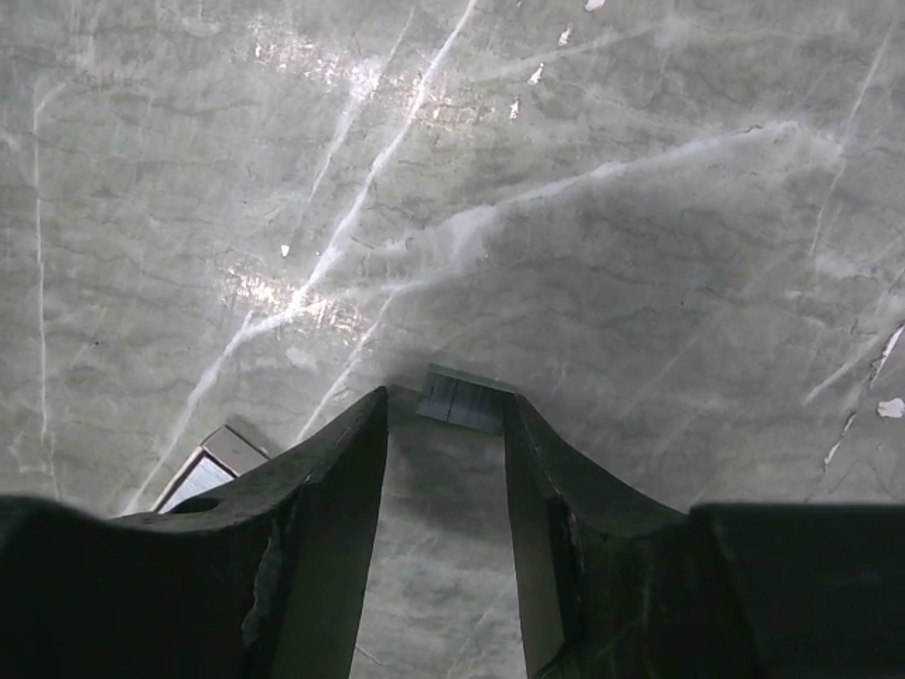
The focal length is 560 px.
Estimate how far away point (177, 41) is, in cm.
13.3
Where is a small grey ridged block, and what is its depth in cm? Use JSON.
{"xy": [463, 399], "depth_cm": 15.0}
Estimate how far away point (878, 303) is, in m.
0.14
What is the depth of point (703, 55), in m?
0.13
